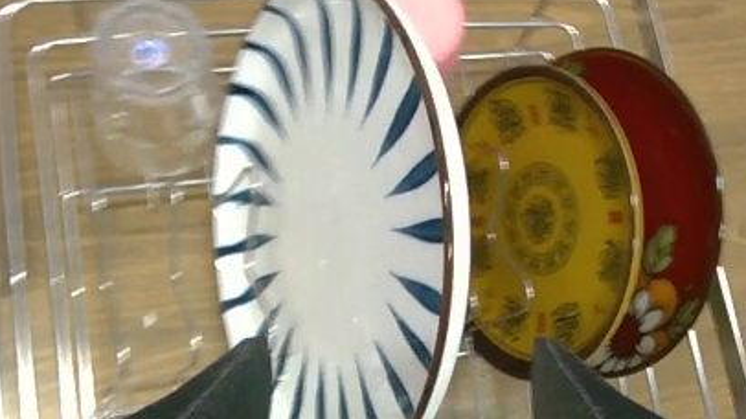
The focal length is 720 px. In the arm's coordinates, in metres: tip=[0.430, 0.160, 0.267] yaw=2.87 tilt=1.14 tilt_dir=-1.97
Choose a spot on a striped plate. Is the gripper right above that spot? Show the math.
Striped plate: at (340, 197)
Going straight down, the gripper lands at: (317, 406)
Error right in the picture ~ 0.003 m
Error up in the picture ~ 0.079 m
Picture right, in the arm's axes = (cos(yaw), sin(yaw)) = (cos(2.87), sin(2.87)) = (-0.963, 0.268)
Picture up, in the arm's axes = (-sin(yaw), cos(yaw)) = (-0.268, -0.963)
Move = error right * picture right + error up * picture up = 0.003 * (-0.963, 0.268) + 0.079 * (-0.268, -0.963) = (-0.024, -0.075) m
New position = tip + move = (0.430, 0.160) + (-0.024, -0.075) = (0.406, 0.085) m
Distance to move = sqrt((-0.024)**2 + (-0.075)**2) = 0.079 m
Lined up (within 0.02 m)? 0.079 >= 0.02, so no
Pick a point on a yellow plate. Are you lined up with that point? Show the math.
Yellow plate: at (548, 157)
Going straight down, the gripper lands at: (317, 406)
Error right in the picture ~ 0.106 m
Error up in the picture ~ 0.118 m
Picture right, in the arm's axes = (cos(yaw), sin(yaw)) = (cos(2.87), sin(2.87)) = (-0.963, 0.268)
Picture up, in the arm's axes = (-sin(yaw), cos(yaw)) = (-0.268, -0.963)
Move = error right * picture right + error up * picture up = 0.106 * (-0.963, 0.268) + 0.118 * (-0.268, -0.963) = (-0.134, -0.085) m
New position = tip + move = (0.430, 0.160) + (-0.134, -0.085) = (0.296, 0.075) m
Distance to move = sqrt((-0.134)**2 + (-0.085)**2) = 0.159 m
Lined up (within 0.02 m)? 0.159 >= 0.02, so no
